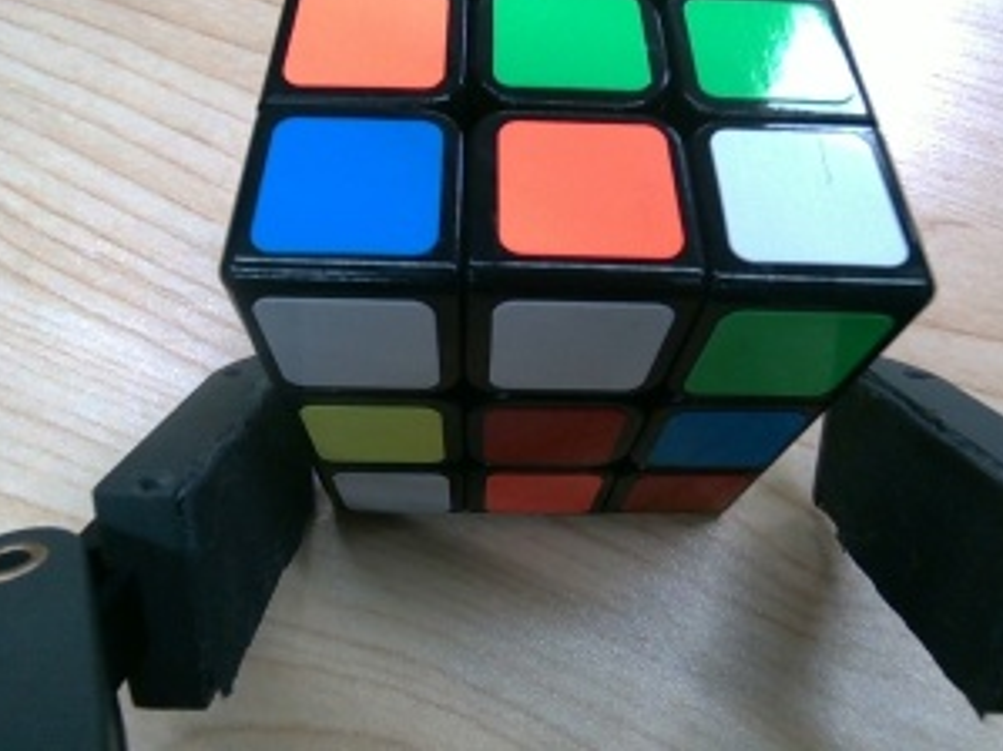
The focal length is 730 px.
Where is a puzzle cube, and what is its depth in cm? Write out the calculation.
Location: (568, 212)
Edges: (229, 229), (914, 229)
Apparent size = 914 - 229 = 685 px
Real size ≈ 5.0 cm
Distance = focal length · real size / apparent size = 730 · 5.0 / 685 = 5.3 cm
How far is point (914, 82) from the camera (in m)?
0.154
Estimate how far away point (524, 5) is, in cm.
6.3
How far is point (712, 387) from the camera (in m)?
0.063
